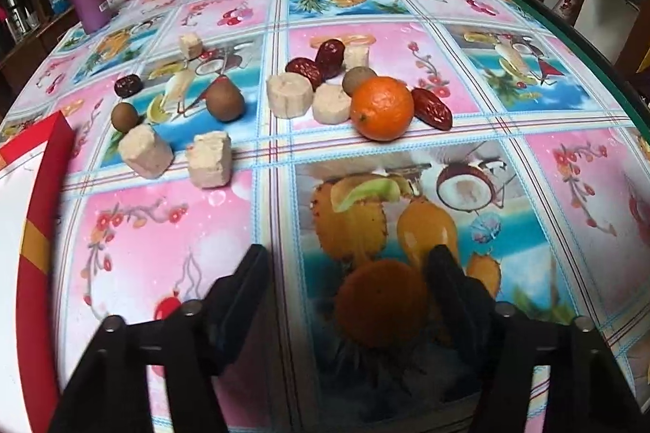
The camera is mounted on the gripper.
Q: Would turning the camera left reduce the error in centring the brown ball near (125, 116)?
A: Yes.
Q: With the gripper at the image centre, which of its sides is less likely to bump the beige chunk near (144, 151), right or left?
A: Right.
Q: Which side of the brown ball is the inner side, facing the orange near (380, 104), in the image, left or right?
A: Right.
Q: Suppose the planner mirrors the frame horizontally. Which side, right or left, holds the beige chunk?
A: Right.
